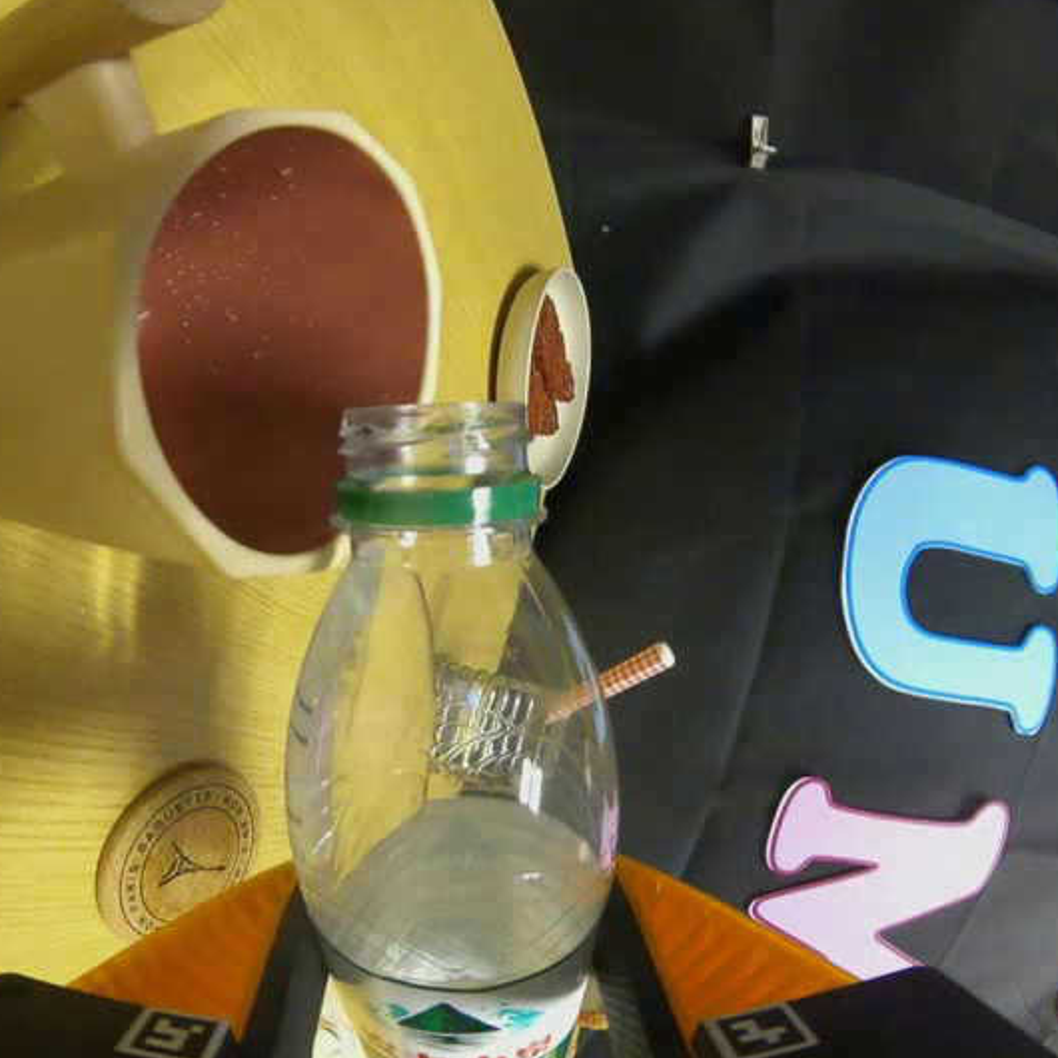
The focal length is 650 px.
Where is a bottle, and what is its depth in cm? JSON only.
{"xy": [454, 763], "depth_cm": 8.9}
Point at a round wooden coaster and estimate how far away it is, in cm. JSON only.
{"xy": [178, 849], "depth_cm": 21.5}
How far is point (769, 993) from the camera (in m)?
0.075
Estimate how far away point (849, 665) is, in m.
0.579
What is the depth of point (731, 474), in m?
0.671
